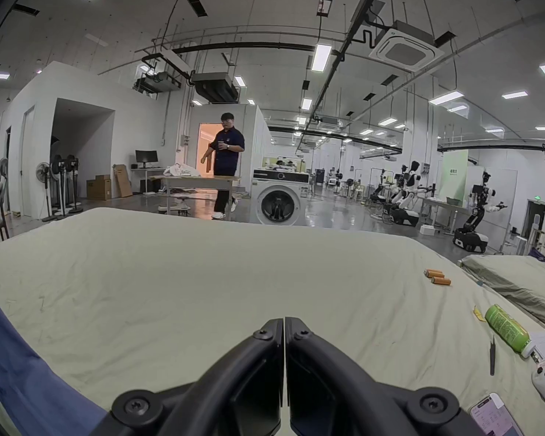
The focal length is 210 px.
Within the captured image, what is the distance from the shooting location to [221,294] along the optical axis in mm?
443

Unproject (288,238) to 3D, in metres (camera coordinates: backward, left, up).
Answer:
(-0.879, -0.067, -0.085)

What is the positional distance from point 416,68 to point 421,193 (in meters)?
2.972

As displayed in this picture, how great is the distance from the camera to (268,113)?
811.7 cm

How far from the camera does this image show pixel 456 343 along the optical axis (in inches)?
10.08

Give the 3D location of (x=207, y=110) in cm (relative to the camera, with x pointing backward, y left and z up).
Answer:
(-664.3, 233.1, 380.9)

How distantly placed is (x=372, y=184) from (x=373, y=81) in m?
4.204

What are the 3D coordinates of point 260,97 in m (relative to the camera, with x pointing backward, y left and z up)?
(-7.802, 0.565, 5.001)

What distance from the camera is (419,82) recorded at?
5172mm

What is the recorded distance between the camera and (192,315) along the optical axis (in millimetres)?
362

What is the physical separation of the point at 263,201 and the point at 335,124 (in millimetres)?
6807

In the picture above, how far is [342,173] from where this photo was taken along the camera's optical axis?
755.3cm

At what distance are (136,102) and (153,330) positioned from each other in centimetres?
700.7

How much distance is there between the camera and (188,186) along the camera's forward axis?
2195mm

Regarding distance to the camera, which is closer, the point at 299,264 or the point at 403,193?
the point at 299,264

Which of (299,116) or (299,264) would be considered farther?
(299,116)

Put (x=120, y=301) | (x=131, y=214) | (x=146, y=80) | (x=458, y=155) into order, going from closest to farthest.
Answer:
(x=120, y=301), (x=131, y=214), (x=458, y=155), (x=146, y=80)

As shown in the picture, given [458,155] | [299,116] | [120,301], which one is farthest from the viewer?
[299,116]

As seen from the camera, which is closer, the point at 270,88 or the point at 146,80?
the point at 146,80

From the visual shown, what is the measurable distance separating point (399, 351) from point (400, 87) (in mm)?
7639

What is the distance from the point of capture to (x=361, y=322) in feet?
1.194

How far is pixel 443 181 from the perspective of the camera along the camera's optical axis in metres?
4.311

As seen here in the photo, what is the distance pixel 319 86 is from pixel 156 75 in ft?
19.462
